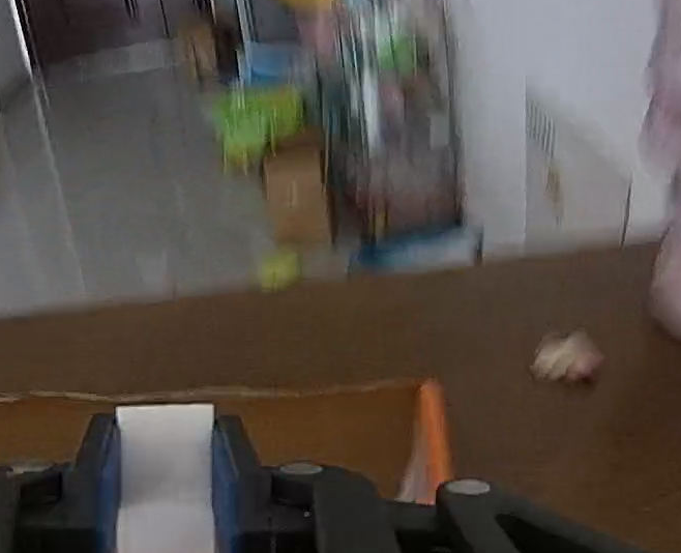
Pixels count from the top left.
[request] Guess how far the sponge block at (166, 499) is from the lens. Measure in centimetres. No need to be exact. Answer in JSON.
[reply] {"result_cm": 12}
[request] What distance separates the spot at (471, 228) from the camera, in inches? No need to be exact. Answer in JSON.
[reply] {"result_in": 75}
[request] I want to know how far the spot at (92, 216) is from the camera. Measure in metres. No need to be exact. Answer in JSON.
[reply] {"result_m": 2.54}
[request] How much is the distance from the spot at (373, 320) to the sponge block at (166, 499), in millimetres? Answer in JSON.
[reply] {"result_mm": 356}
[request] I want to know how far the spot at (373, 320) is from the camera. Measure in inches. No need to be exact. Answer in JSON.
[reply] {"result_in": 19}
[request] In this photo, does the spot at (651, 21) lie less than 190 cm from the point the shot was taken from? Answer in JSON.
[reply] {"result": true}
